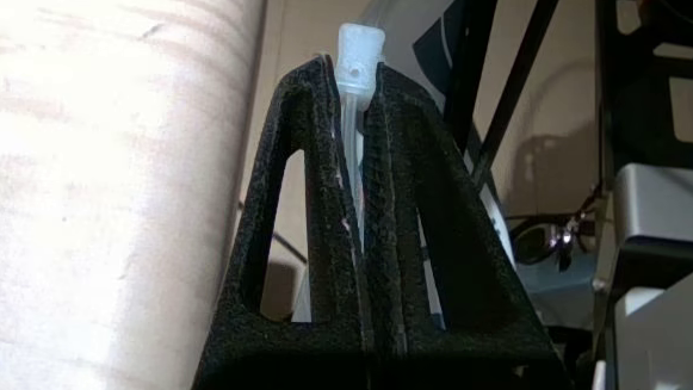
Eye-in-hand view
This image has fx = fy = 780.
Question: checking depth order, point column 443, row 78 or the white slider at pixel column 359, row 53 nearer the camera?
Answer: the white slider at pixel column 359, row 53

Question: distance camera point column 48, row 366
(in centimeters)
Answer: approx. 28.0 cm

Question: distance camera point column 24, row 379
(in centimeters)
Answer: approx. 27.7 cm

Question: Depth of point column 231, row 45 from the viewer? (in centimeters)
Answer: approx. 35.5 cm

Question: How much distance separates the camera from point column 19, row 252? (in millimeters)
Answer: approx. 294 mm

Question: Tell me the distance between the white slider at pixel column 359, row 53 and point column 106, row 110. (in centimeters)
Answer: approx. 23.0 cm

